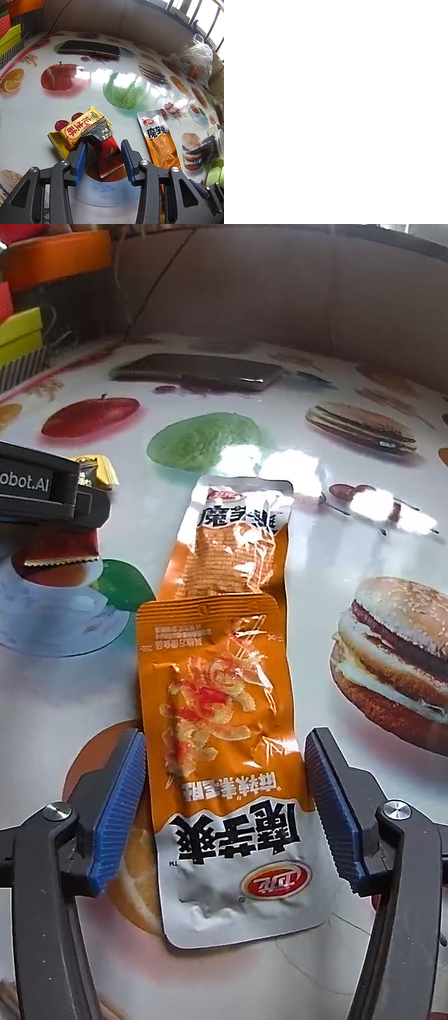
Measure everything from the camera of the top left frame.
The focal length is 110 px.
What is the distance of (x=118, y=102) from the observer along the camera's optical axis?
0.560ft

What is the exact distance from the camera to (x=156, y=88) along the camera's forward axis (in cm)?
22.4

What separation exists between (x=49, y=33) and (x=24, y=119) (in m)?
0.396

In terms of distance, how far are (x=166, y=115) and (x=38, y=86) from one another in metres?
0.242

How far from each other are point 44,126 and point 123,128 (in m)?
0.110

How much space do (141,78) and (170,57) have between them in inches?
10.64

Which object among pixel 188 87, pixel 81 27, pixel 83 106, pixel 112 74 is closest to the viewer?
pixel 83 106

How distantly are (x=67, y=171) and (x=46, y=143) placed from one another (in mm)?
64

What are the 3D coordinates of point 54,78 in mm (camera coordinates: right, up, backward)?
(-103, 63, -165)

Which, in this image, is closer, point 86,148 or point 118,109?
point 86,148

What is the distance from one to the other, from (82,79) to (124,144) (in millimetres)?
134

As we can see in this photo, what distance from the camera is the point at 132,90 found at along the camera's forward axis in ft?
0.641

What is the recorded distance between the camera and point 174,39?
1.166ft

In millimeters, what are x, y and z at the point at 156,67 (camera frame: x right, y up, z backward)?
(139, 139, -288)

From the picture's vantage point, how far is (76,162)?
7.3 centimetres

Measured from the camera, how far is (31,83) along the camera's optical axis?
0.147 metres

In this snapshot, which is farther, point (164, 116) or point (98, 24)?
point (98, 24)

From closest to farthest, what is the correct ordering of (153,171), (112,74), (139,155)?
(153,171) → (139,155) → (112,74)

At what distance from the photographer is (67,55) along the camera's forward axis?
0.213 metres

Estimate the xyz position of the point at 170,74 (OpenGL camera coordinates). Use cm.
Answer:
(19.2, 12.1, -29.3)

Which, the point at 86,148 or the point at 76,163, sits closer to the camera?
the point at 76,163

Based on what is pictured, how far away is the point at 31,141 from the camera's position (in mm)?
103

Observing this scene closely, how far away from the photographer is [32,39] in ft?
0.827
